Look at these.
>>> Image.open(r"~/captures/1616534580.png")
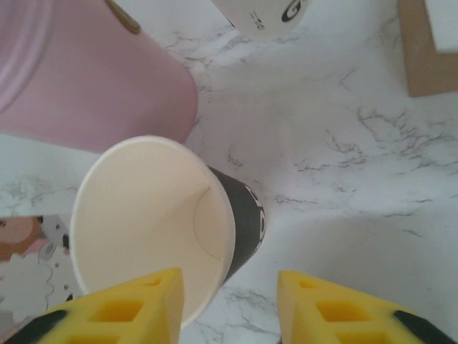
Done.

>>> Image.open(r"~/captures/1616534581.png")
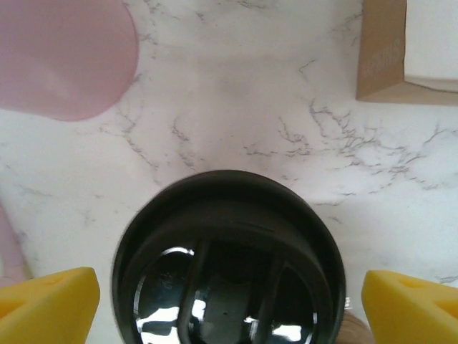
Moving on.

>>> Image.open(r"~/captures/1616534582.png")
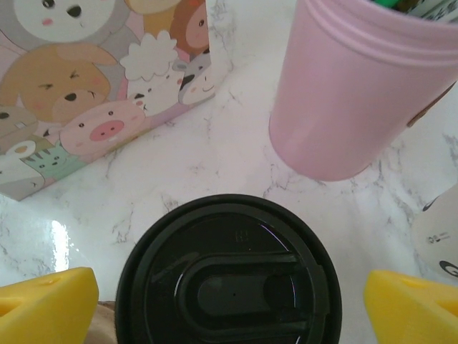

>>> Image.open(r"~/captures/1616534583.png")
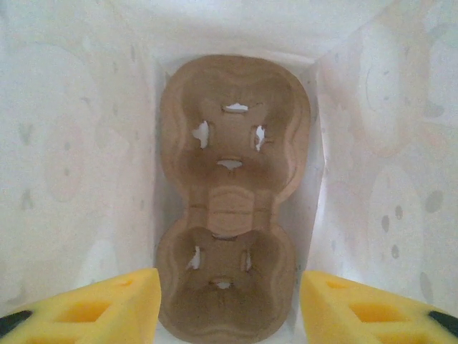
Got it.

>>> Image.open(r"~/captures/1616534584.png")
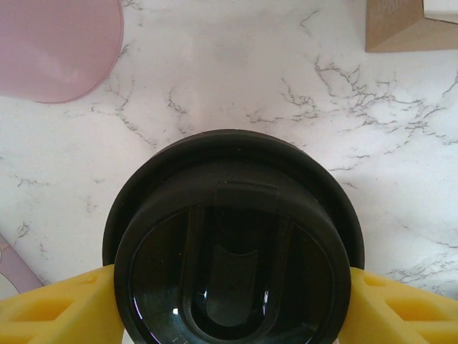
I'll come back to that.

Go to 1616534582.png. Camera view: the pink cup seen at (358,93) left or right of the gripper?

right

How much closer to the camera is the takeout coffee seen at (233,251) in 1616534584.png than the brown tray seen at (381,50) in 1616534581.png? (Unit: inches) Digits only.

3.6

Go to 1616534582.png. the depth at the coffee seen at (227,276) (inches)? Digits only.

4.2

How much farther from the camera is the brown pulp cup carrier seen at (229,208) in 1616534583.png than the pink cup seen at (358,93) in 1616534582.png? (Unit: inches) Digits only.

1.9

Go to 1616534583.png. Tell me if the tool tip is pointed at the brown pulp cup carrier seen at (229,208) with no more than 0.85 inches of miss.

no

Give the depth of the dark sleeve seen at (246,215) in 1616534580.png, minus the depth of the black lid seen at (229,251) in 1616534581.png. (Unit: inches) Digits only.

2.7

